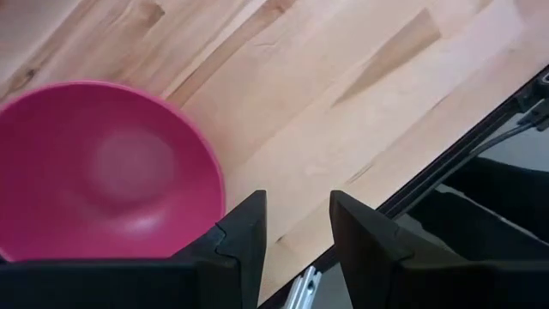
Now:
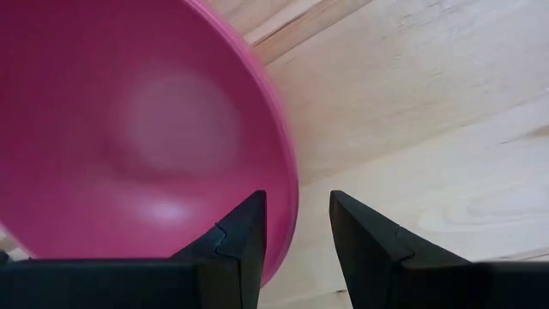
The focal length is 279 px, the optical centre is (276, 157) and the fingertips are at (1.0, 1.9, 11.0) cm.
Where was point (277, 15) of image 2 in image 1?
[180, 75]
